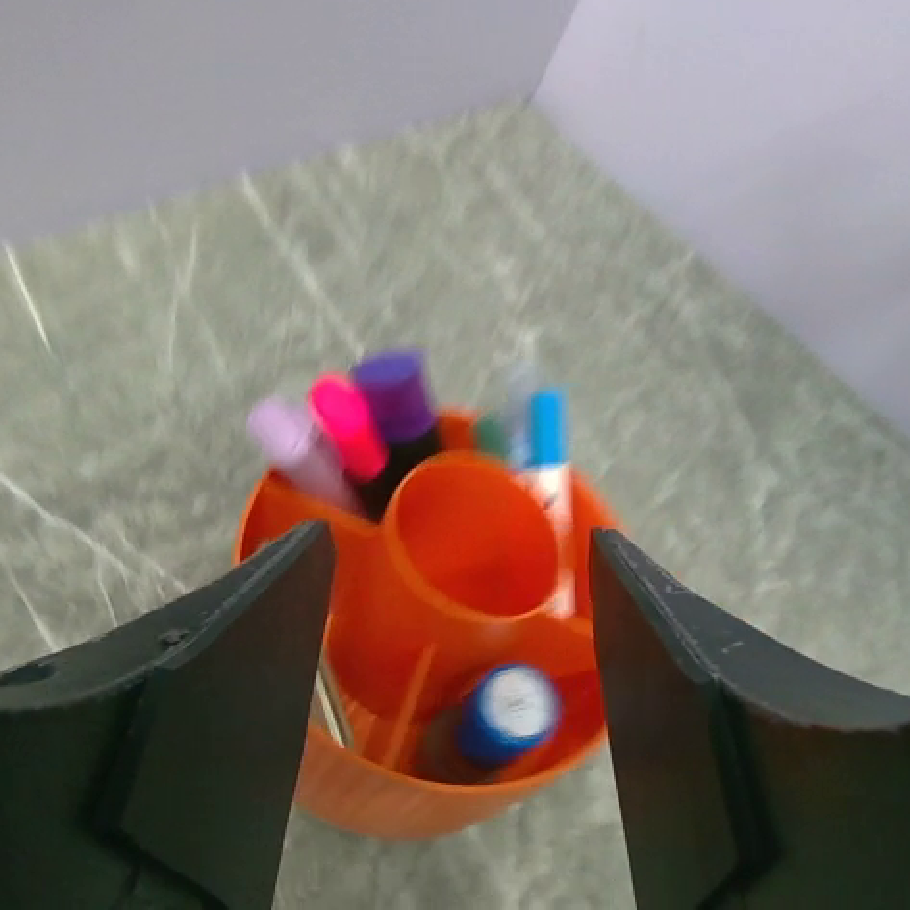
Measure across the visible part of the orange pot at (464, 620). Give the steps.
Actual span: about 11.0 cm
Edges: (408, 476), (494, 813)
Span in pixels = sqrt((494 - 408)^2 + (813 - 476)^2) = 348 px
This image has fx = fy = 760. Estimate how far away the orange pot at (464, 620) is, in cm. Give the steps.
Distance from the camera = focal length * actual span / span in pixels = 760 * 11.0 / 348 = 24.0 cm
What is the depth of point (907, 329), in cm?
62.8
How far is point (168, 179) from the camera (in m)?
0.428
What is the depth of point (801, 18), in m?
0.567
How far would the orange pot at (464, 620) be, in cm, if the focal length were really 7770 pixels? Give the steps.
Distance from the camera = focal length * actual span / span in pixels = 7770 * 11.0 / 348 = 245.6 cm
